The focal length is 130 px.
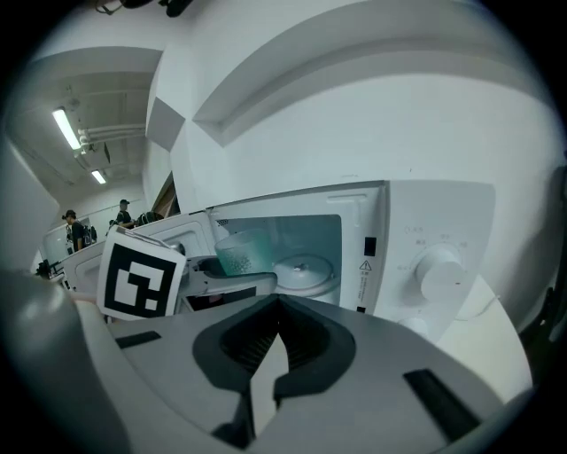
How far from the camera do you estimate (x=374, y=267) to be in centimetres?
12.7

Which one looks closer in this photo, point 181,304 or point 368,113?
point 181,304

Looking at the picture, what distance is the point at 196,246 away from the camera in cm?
27.4

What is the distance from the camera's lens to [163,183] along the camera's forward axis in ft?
3.847

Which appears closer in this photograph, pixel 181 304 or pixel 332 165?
pixel 181 304

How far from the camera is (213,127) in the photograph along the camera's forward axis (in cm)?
56.6

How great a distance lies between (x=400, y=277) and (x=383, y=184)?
8.1 centimetres

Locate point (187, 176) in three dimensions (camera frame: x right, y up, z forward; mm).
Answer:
(-481, 252, 566)

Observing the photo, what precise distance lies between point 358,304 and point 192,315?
0.185 meters

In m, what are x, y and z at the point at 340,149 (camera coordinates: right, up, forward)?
(0.169, 0.229, 0.344)

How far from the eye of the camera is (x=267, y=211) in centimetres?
19.5

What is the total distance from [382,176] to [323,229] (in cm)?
23.4

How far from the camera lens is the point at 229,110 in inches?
19.91

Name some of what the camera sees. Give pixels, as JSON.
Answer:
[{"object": "knob", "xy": [440, 270]}]

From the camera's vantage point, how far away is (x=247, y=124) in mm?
500

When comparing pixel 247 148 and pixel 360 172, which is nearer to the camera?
pixel 360 172

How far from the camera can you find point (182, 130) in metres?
0.496

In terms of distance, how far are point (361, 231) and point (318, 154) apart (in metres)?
0.350
